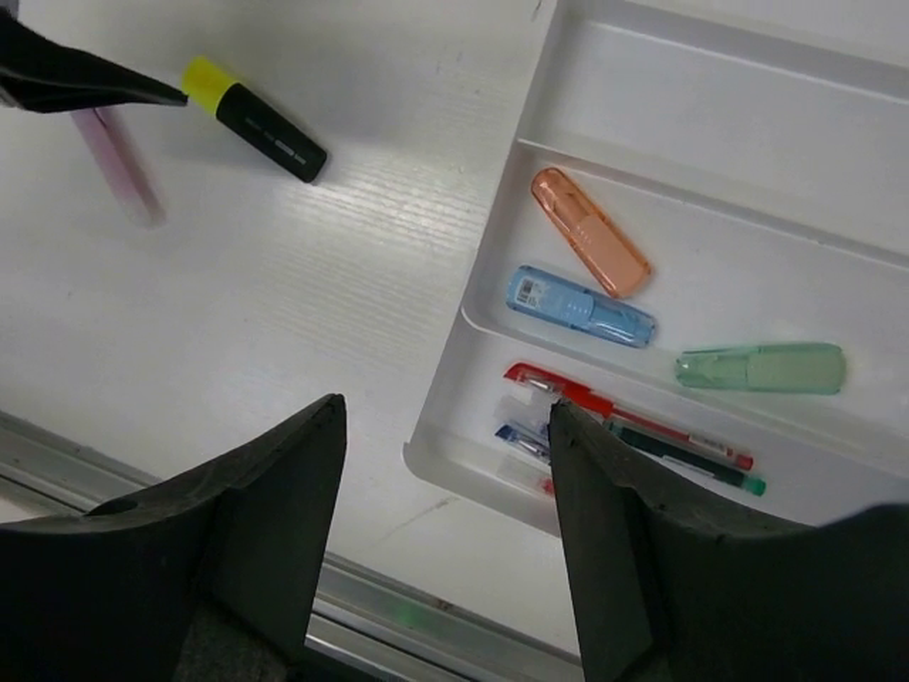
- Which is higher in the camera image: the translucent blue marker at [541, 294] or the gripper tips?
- the translucent blue marker at [541, 294]
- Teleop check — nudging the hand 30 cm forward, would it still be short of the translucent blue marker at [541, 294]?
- no
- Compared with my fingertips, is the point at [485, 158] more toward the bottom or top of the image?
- top
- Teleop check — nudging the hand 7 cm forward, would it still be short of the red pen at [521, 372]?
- yes
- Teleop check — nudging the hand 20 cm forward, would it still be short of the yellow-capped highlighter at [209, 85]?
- yes
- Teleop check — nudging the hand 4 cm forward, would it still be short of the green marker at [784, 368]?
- yes
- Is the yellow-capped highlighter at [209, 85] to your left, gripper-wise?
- yes
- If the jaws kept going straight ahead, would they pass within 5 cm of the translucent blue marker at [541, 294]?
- no
